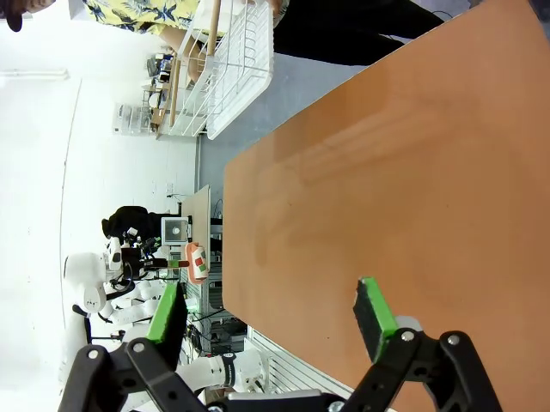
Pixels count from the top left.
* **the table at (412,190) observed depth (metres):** 0.43
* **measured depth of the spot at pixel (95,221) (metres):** 3.07
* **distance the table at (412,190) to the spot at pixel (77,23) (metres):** 3.66
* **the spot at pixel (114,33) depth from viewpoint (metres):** 2.70
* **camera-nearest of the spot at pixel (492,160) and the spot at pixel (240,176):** spot at pixel (492,160)
